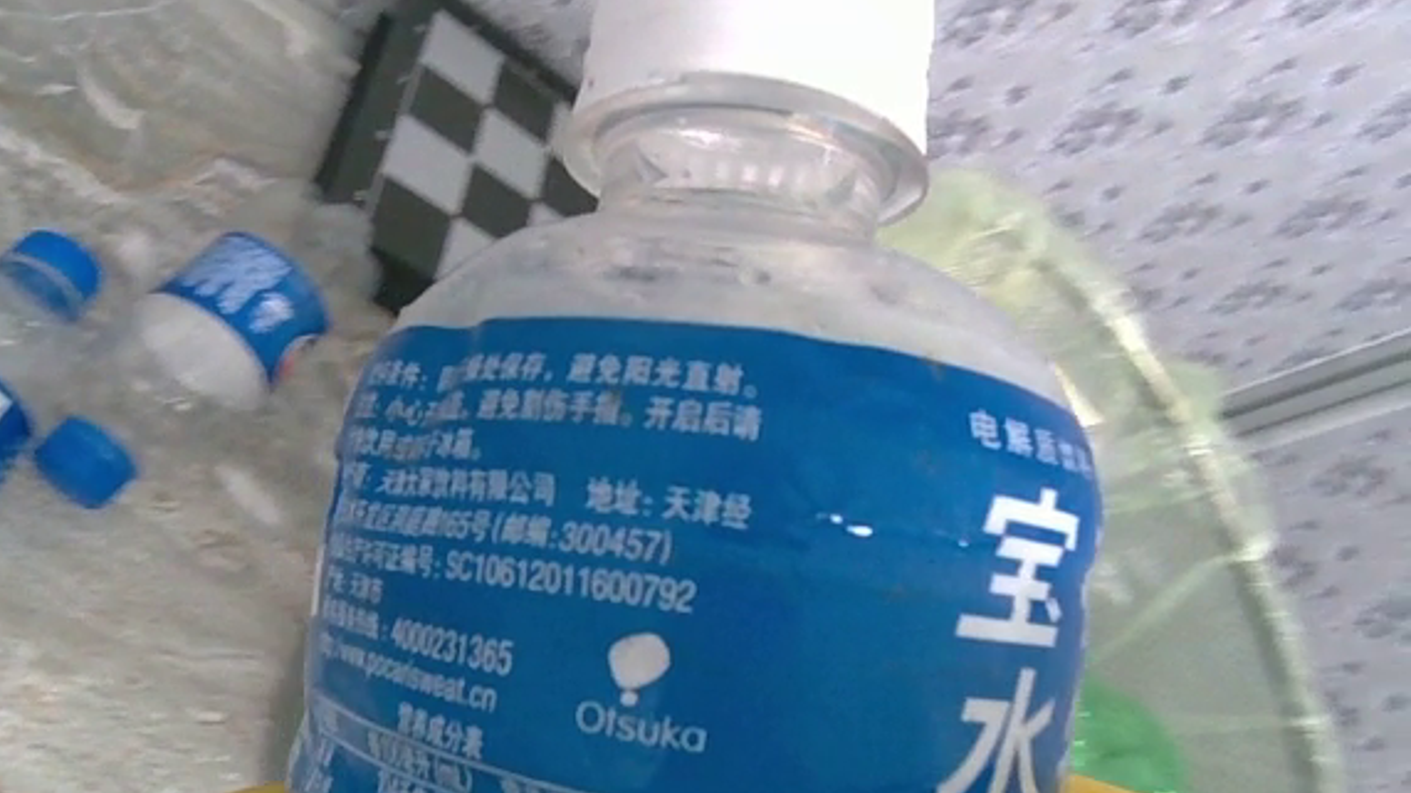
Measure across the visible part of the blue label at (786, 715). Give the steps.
True size ≈ 5.5 cm
Opposite edges: (310, 659), (1063, 749)
Size in the image = sqrt((1063 - 310)^2 + (749 - 659)^2) = 758 px
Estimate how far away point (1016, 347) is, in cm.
7.1
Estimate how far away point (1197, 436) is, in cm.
31.7
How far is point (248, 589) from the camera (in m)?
0.39
